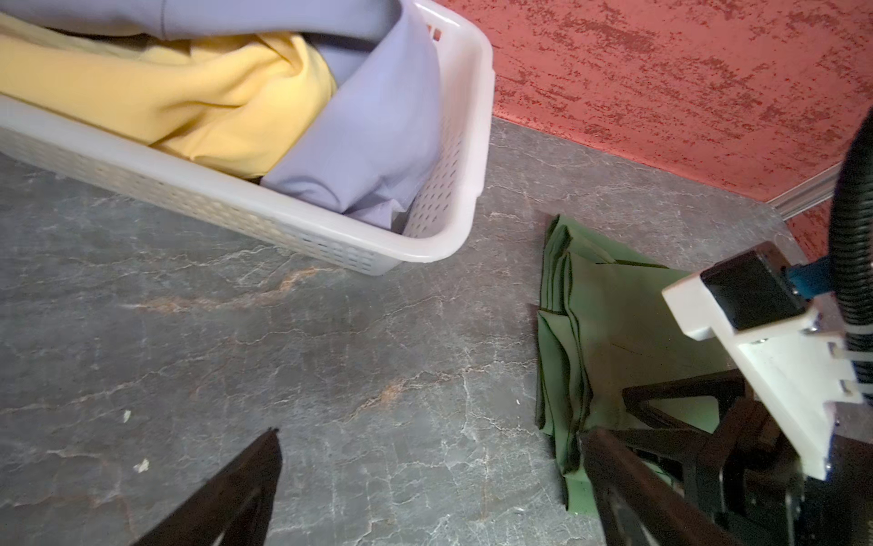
Suppose a calibration error shifted a marker from the lavender-grey skirt @ <378, 142> to the mustard yellow skirt @ <188, 95>. In which direction is the shift, left or right?
a: right
b: left
=> b: left
If the image is split into two equal columns numbered 0 and 1 from the left, which holds the mustard yellow skirt @ <188, 95>, column 1 or column 0?
a: column 1
b: column 0
=> b: column 0
